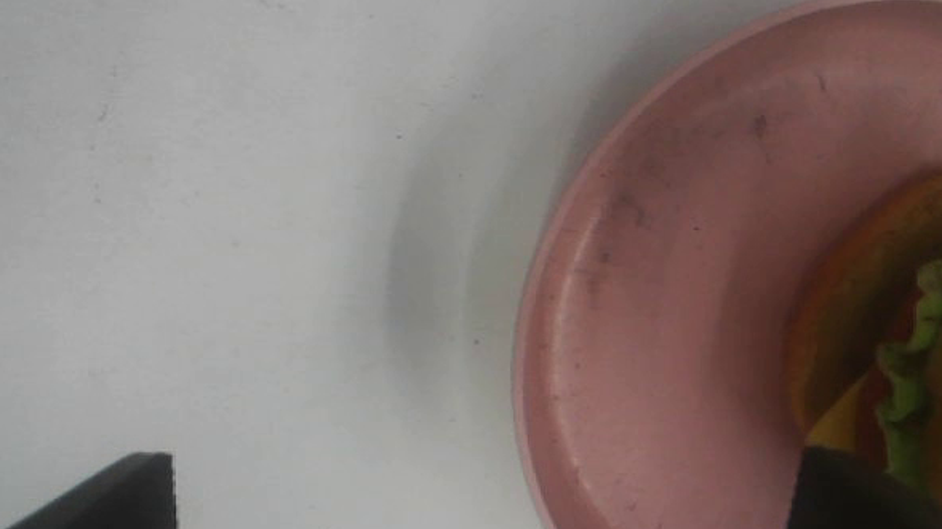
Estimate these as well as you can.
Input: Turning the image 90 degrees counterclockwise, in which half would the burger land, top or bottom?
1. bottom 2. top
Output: 2. top
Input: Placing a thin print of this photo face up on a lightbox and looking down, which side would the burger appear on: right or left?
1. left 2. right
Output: 2. right
